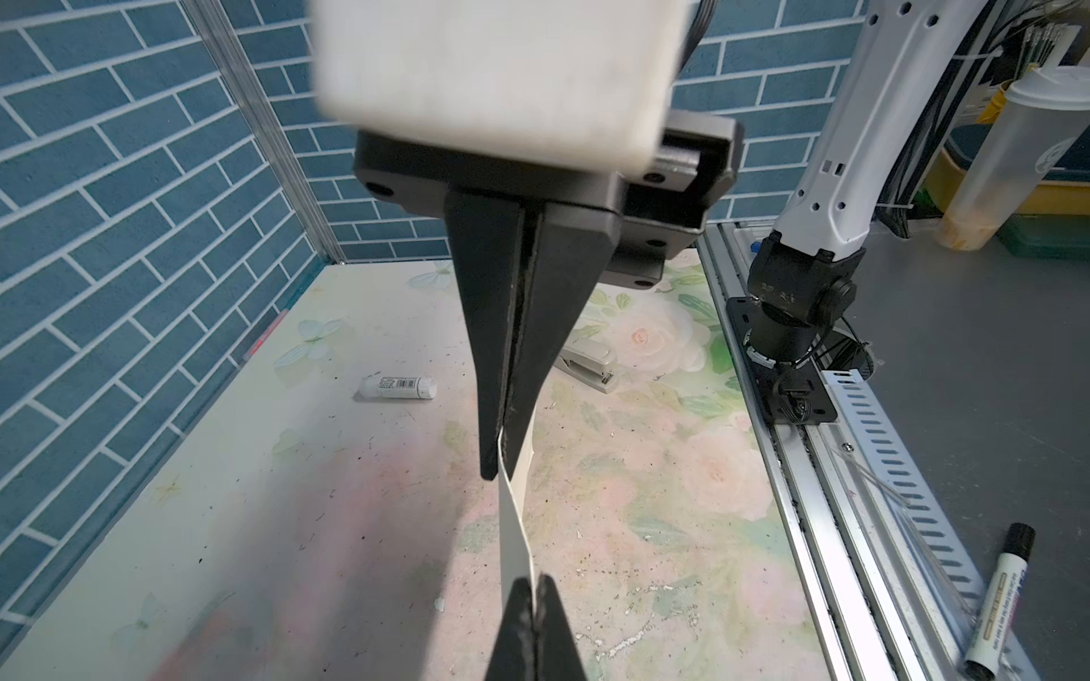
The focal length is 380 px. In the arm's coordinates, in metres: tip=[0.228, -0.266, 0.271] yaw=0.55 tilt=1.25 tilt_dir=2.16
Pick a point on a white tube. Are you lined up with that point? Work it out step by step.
White tube: pixel (397, 386)
Where the gripper would land if lowered vertically: (526, 594)
Offset right in the image ≈ -0.197 m
Offset up in the image ≈ 0.307 m
Image right, in the arm's axes = (cos(yaw), sin(yaw)) = (cos(0.55), sin(0.55)) = (0.853, 0.523)
Image up, in the arm's axes = (-sin(yaw), cos(yaw)) = (-0.523, 0.853)
Move = offset right × image right + offset up × image up = -0.197 × (0.853, 0.523) + 0.307 × (-0.523, 0.853) = (-0.329, 0.159) m
New position = tip + move = (0.228, -0.266) + (-0.329, 0.159) = (-0.101, -0.107) m
Length of the move = √((-0.329)² + 0.159²) = 0.365 m
Lined up (within 0.02 m)? 0.365 ≥ 0.02, so no
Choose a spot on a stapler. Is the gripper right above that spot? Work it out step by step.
Stapler: pixel (590, 365)
Where the gripper would land if lowered vertically: (526, 594)
Offset right in the image ≈ 0.050 m
Offset up in the image ≈ 0.302 m
Image right, in the arm's axes = (cos(yaw), sin(yaw)) = (cos(0.55), sin(0.55)) = (0.853, 0.523)
Image up, in the arm's axes = (-sin(yaw), cos(yaw)) = (-0.523, 0.853)
Move = offset right × image right + offset up × image up = 0.050 × (0.853, 0.523) + 0.302 × (-0.523, 0.853) = (-0.115, 0.284) m
New position = tip + move = (0.228, -0.266) + (-0.115, 0.284) = (0.113, 0.018) m
Length of the move = √((-0.115)² + 0.284²) = 0.306 m
Lined up (within 0.02 m)? 0.306 ≥ 0.02, so no
